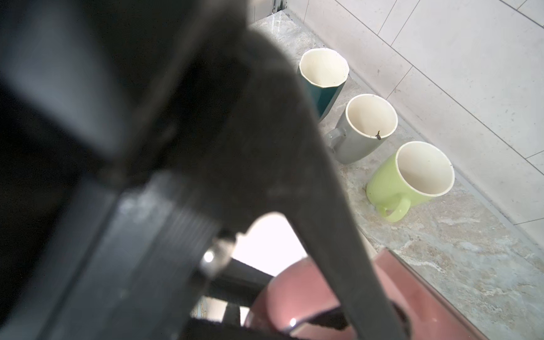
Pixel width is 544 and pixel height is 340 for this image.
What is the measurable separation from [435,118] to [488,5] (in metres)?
0.171

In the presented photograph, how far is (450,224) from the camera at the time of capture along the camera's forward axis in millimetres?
410

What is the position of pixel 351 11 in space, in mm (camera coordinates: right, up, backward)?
(171, 326, -523)

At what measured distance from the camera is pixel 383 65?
0.517m

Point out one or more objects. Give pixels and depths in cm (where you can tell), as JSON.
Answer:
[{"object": "grey mug", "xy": [364, 131]}, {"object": "green mug", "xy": [412, 179]}, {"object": "teal cup", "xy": [323, 75], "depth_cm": 42.2}, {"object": "pink handle", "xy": [302, 299]}]

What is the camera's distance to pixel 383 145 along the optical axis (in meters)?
0.468

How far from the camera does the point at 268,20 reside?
1.971 ft

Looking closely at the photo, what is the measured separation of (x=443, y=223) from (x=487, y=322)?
147 mm

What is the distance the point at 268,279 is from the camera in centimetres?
7.9

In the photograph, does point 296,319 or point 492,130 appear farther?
point 492,130

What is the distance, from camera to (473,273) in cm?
37.6

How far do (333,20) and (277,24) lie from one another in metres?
0.141

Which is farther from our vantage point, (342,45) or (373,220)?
(342,45)

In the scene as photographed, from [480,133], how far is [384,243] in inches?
10.27

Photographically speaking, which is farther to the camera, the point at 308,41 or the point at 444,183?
the point at 308,41

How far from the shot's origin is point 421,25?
1.425ft

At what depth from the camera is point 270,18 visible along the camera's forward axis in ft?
1.980

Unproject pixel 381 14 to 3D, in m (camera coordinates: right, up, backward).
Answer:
(0.214, 0.288, -0.478)
